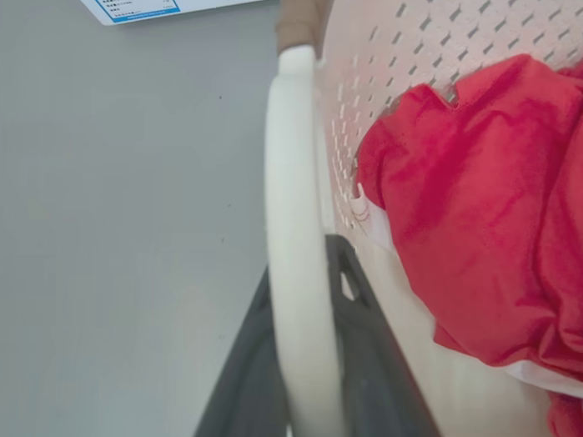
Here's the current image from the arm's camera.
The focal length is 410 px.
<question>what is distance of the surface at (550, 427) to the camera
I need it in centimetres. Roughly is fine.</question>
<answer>18 cm</answer>
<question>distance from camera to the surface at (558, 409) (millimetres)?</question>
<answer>175 mm</answer>
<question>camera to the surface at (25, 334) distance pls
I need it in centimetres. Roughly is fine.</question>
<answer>26 cm</answer>
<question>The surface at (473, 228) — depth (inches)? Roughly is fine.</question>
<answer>8 in</answer>
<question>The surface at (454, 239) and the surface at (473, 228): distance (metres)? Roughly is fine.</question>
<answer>0.01 m</answer>
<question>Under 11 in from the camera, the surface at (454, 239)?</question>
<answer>yes</answer>
